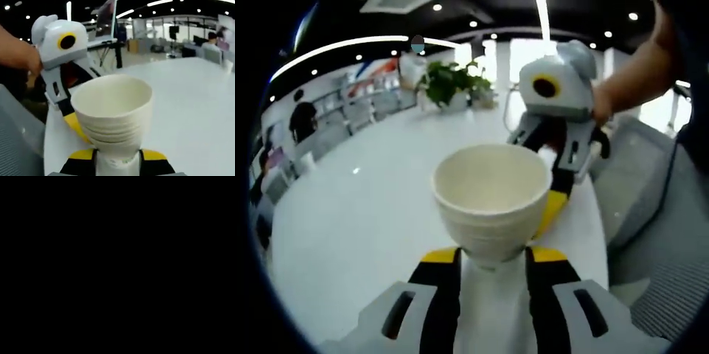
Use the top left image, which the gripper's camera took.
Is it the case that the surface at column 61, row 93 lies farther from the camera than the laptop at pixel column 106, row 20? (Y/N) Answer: N.
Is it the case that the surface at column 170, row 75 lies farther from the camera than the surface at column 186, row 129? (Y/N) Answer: Y.
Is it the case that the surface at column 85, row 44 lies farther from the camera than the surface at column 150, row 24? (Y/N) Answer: N.
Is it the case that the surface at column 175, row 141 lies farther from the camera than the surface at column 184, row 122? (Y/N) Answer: N.
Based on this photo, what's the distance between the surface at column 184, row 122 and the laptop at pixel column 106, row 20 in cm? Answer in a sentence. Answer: I'd say 55.3 cm.
